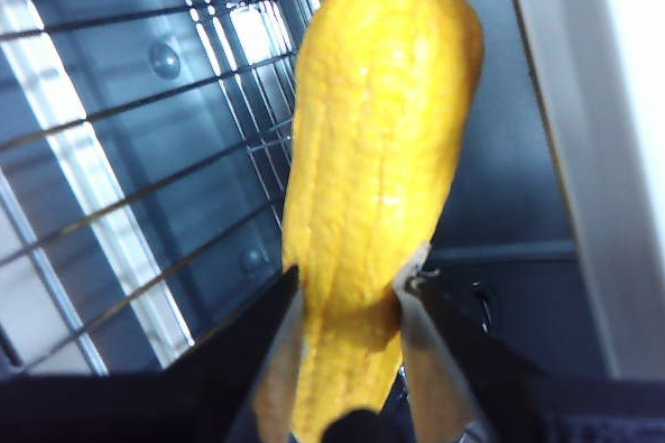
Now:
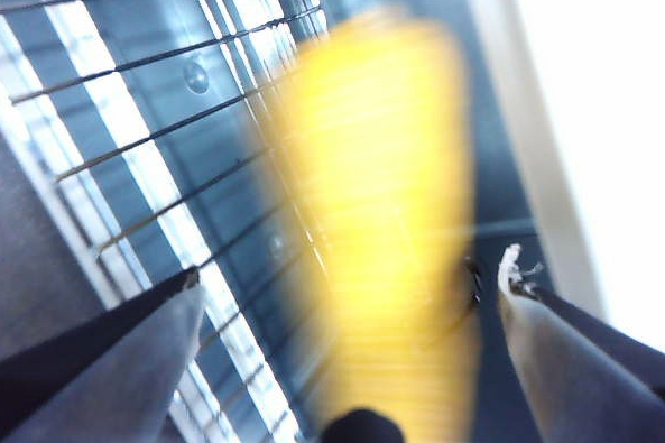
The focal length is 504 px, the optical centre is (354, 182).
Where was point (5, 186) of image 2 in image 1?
out of view
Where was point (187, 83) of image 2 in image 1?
[152, 66]
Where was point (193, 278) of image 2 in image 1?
on the gripper
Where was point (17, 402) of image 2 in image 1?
on the gripper
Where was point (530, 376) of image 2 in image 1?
on the gripper
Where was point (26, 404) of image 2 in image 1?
on the gripper
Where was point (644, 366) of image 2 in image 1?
on the gripper
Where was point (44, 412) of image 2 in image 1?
on the gripper
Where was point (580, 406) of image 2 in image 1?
on the gripper
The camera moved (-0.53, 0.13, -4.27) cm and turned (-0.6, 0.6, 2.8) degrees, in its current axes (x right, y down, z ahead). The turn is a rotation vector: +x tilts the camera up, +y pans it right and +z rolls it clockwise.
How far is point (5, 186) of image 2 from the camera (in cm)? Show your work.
In image 1: out of view, so can't triangulate
Depth by eye ≈ 19.7 cm
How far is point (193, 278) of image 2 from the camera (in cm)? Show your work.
In image 1: it moves with the camera, so can't triangulate
Depth by eye ≈ 12.6 cm
